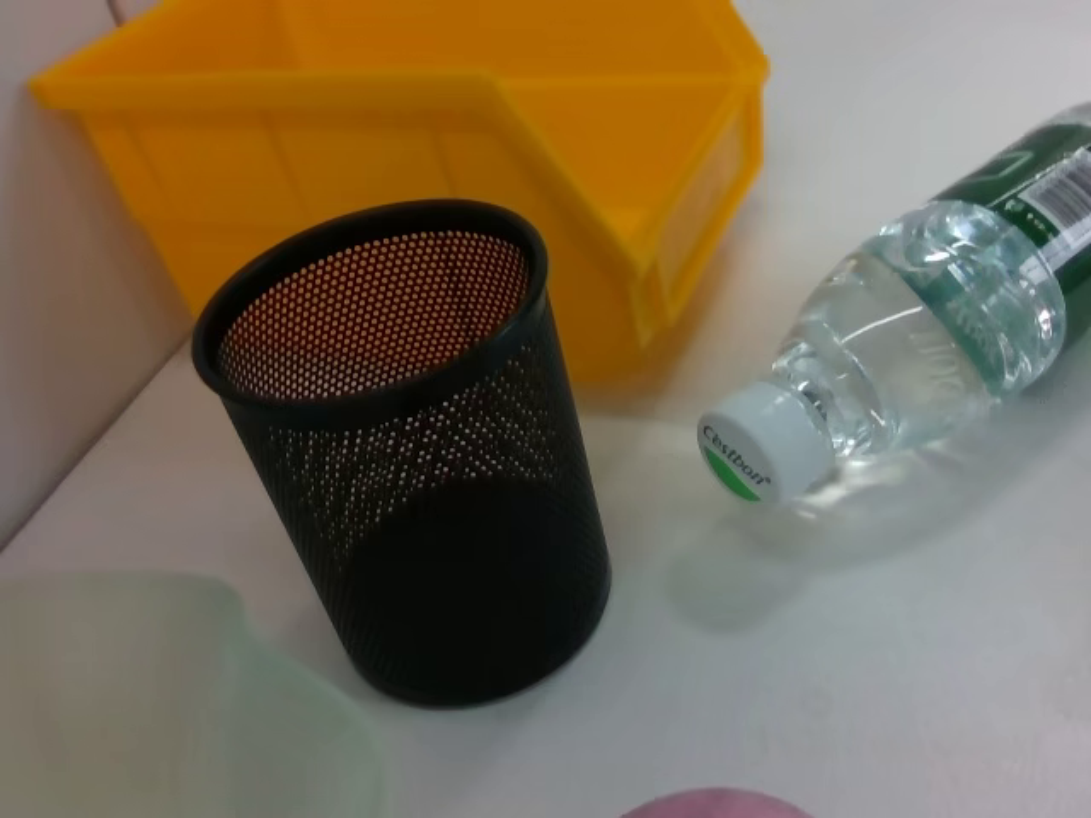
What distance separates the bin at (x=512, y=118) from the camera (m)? 0.283
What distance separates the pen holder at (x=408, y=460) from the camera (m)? 0.219
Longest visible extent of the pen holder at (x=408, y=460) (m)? 0.129
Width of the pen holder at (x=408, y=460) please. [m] 0.074
